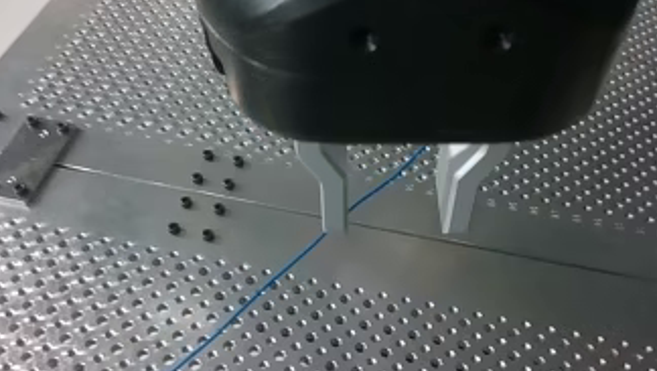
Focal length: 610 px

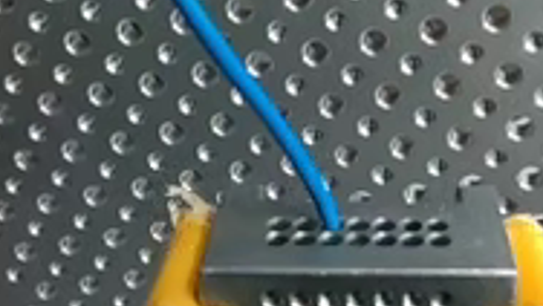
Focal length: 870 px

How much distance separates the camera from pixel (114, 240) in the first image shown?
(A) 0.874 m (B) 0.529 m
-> B
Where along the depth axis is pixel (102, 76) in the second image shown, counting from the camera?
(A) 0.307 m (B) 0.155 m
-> A
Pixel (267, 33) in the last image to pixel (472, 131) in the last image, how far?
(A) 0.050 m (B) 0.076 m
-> B
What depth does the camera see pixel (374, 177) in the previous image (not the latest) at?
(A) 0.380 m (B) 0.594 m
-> B
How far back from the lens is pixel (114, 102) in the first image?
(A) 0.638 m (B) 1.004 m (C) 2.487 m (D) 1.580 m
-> A
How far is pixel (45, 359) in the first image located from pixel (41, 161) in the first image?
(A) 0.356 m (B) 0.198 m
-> B
